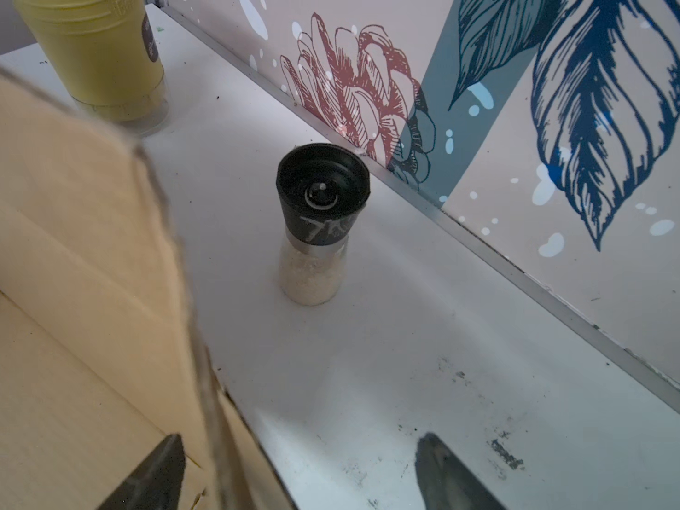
**Question:** For a grab at the centre of this view, which way would the grab be too far relative to the plain brown cardboard box seen at 37,378, right or left?
**Answer:** right

**Question:** From the middle of the image, which direction, right or left, should a sideways sweep go so that it meets the plain brown cardboard box seen at 37,378 on its way to the border?
**Answer:** left

